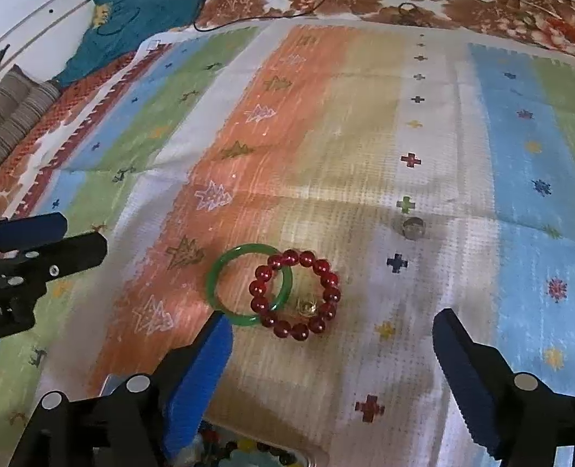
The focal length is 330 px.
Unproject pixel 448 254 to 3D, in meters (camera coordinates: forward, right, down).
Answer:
(0.247, 0.129, 0.017)

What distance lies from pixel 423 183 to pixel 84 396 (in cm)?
37.1

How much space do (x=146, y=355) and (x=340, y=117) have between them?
321 millimetres

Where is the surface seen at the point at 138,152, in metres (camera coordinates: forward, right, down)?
(0.412, -0.206, -0.108)

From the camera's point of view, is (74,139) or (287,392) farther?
(74,139)

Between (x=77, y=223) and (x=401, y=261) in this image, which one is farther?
(x=77, y=223)

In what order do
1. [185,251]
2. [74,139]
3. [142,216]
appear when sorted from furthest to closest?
[74,139] > [142,216] > [185,251]

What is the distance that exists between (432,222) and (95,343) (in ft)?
1.066

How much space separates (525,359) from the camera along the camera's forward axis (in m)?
0.185

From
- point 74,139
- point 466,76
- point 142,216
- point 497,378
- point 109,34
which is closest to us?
point 497,378

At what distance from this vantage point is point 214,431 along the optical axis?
0.208 m

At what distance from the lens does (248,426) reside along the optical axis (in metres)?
0.211

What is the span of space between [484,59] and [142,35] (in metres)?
0.764

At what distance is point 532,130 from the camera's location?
306 millimetres

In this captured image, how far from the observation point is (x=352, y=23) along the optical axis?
1.733 feet

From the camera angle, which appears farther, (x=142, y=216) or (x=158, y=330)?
(x=142, y=216)

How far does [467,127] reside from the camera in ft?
1.058

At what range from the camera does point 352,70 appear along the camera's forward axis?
0.425 m

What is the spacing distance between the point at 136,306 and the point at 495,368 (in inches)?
11.21

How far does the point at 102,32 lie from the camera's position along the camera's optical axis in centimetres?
67.3

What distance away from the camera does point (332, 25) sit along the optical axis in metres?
0.529

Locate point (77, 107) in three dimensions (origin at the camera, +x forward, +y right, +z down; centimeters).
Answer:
(58.6, -47.1, -26.8)

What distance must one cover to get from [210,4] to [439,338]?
91.3 cm
